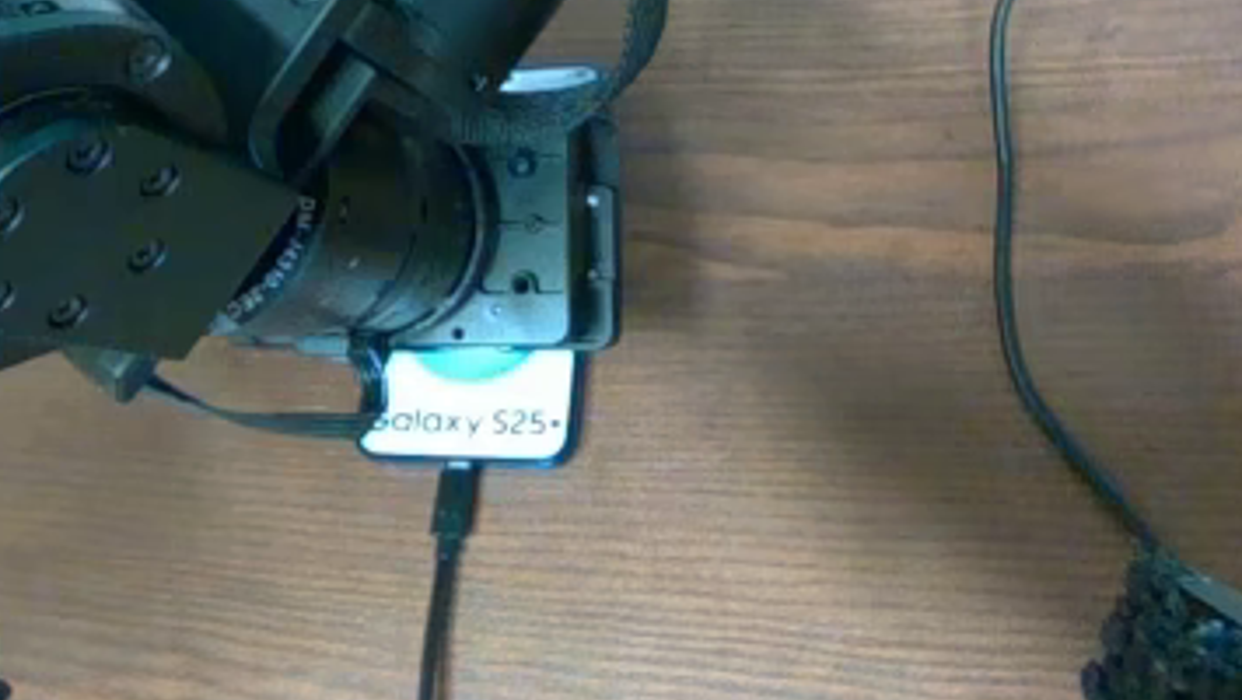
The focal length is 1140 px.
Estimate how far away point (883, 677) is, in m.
0.325
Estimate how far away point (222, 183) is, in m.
0.180
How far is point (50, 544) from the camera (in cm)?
39.4
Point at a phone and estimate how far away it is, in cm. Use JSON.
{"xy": [481, 397], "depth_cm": 37.9}
